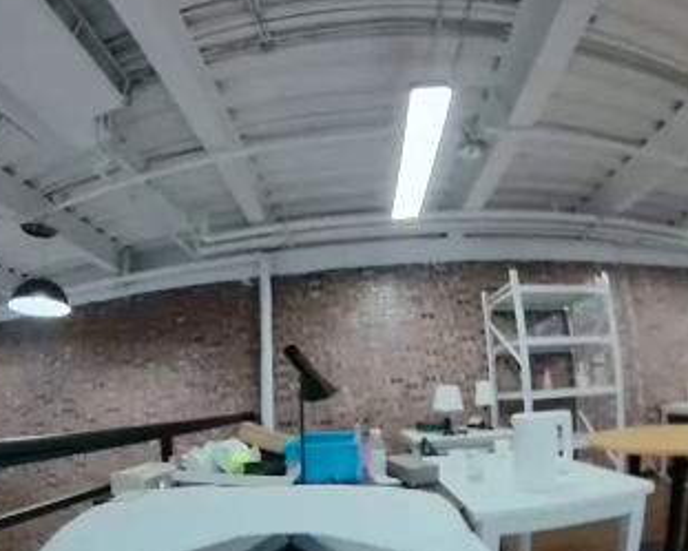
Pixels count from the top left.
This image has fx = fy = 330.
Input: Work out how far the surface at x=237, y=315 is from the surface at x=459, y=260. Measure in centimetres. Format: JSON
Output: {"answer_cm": 230.3}
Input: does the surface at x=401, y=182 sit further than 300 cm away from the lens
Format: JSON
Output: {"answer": false}
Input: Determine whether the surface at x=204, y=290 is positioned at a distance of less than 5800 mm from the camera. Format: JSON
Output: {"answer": true}
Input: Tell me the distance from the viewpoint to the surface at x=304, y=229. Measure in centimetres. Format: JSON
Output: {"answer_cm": 309.9}
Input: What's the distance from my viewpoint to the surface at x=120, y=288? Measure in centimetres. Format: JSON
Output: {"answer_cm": 350.1}
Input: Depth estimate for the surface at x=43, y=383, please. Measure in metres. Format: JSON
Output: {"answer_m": 3.136}
